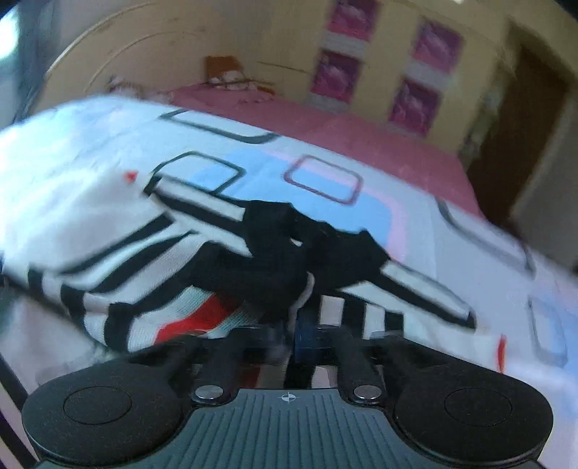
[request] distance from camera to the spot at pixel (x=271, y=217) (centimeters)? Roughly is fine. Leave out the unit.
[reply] 30
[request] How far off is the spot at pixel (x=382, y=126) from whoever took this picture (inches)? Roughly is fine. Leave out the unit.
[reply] 84
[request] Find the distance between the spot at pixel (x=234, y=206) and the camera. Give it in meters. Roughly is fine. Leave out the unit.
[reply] 0.30
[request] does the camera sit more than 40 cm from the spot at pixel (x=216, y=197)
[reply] no
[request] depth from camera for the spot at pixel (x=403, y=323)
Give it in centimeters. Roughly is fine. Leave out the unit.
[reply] 22
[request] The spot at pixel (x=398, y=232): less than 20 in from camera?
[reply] yes
